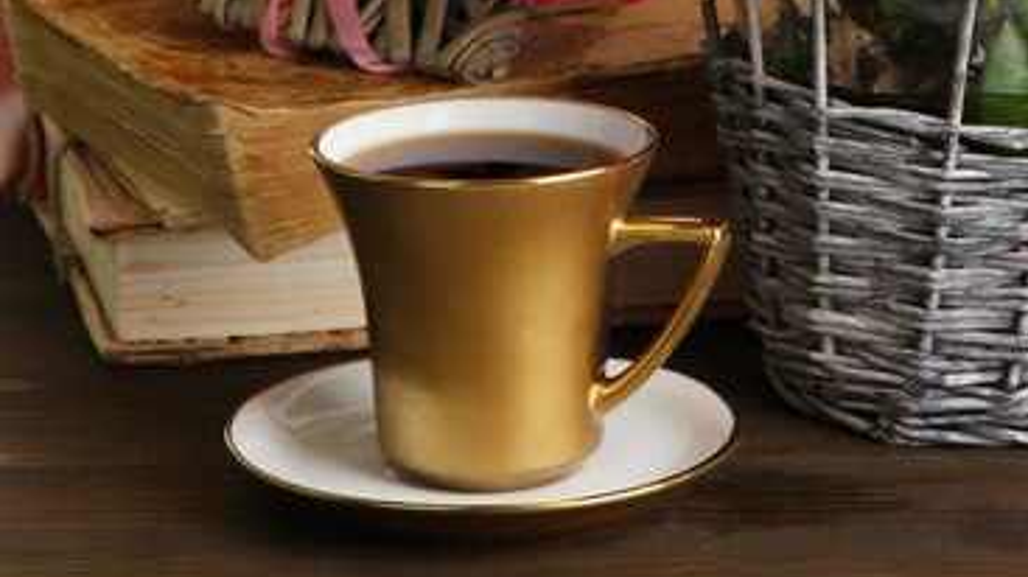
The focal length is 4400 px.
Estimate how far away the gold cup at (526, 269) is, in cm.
110.6
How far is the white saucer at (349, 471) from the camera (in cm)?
112.5
